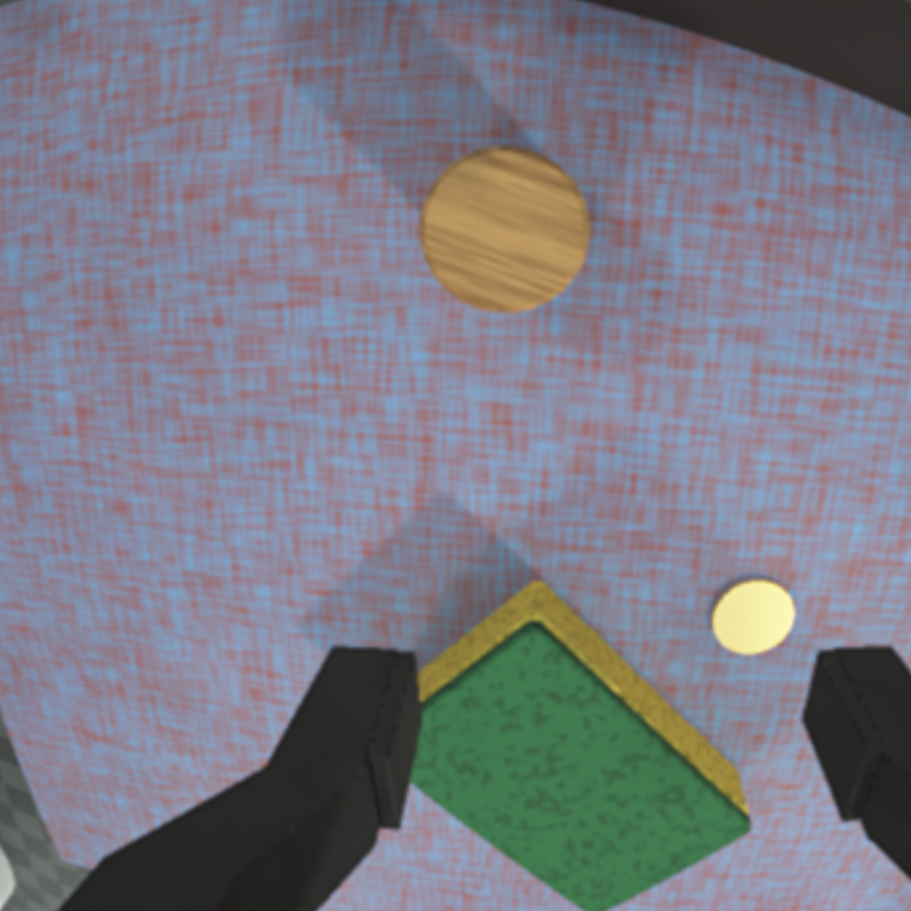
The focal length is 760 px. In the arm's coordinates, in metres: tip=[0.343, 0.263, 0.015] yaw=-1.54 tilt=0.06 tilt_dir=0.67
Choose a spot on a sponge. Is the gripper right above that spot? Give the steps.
Sponge: at (569, 756)
Going straight down, the gripper lands at: (597, 440)
Error right in the picture ≈ -0.006 m
Error up in the picture ≈ -0.083 m
Picture right, in the arm's axes = (cos(yaw), sin(yaw)) = (cos(-1.54), sin(-1.54)) = (0.031, -1.000)
Picture up, in the arm's axes = (-sin(yaw), cos(yaw)) = (1.000, 0.031)
Move = error right × picture right + error up × picture up = -0.006 × (0.031, -1.000) + (-0.083) × (1.000, 0.031) = (-0.083, 0.003) m
Goal = tip + move = (0.343, 0.263) + (-0.083, 0.003) = (0.260, 0.266) m
Length of the move = √((-0.083)² + 0.003²) = 0.083 m
Lined up (within 0.02 m)? 0.083 ≥ 0.02, so no
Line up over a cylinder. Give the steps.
Cylinder: at (505, 228)
Going straight down, the gripper lands at: (597, 440)
Error right in the picture ≈ -0.020 m
Error up in the picture ≈ 0.057 m
Picture right, in the arm's axes = (cos(yaw), sin(yaw)) = (cos(-1.54), sin(-1.54)) = (0.031, -1.000)
Picture up, in the arm's axes = (-sin(yaw), cos(yaw)) = (1.000, 0.031)
Move = error right × picture right + error up × picture up = -0.020 × (0.031, -1.000) + 0.057 × (1.000, 0.031) = (0.056, 0.022) m
Goal = tip + move = (0.343, 0.263) + (0.056, 0.022) = (0.399, 0.285) m
Length of the move = √(0.056² + 0.022²) = 0.060 m
Lined up before moving (within 0.02 m)? 0.060 ≥ 0.02, so no
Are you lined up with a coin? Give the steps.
Coin: at (753, 616)
Going straight down, the gripper lands at: (597, 440)
Error right in the picture ≈ 0.048 m
Error up in the picture ≈ -0.052 m
Picture right, in the arm's axes = (cos(yaw), sin(yaw)) = (cos(-1.54), sin(-1.54)) = (0.031, -1.000)
Picture up, in the arm's axes = (-sin(yaw), cos(yaw)) = (1.000, 0.031)
Move = error right × picture right + error up × picture up = 0.048 × (0.031, -1.000) + (-0.052) × (1.000, 0.031) = (-0.051, -0.050) m
Goal = tip + move = (0.343, 0.263) + (-0.051, -0.050) = (0.292, 0.213) m
Length of the move = √((-0.051)² + (-0.050)²) = 0.071 m
Lined up (within 0.02 m)? 0.071 ≥ 0.02, so no
